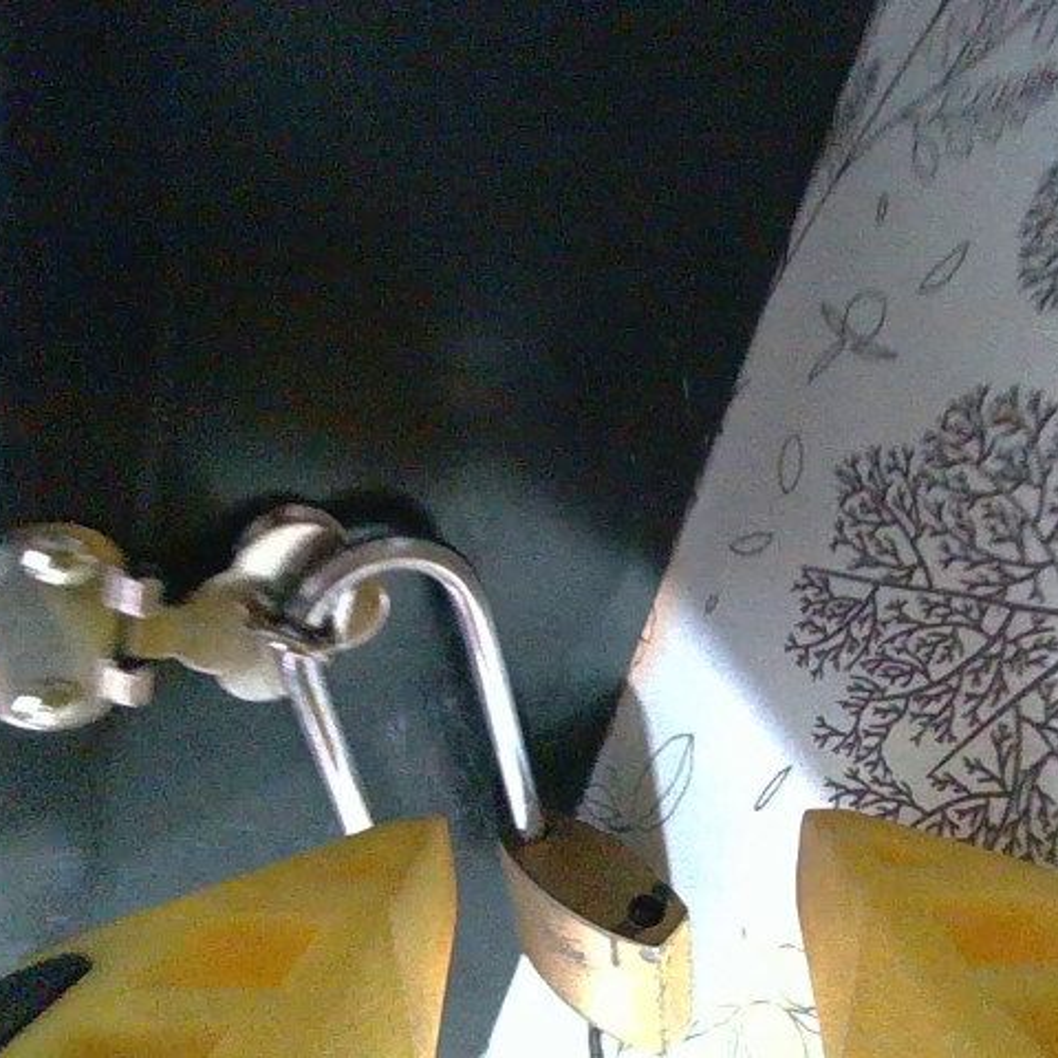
Input: What's the overall length of the tiny brass padlock at <605, 931>? Measure in mm.
Output: 33
Input: Along the viewing direction, how far away is the tiny brass padlock at <605, 931>? Measure in mm.
Output: 111
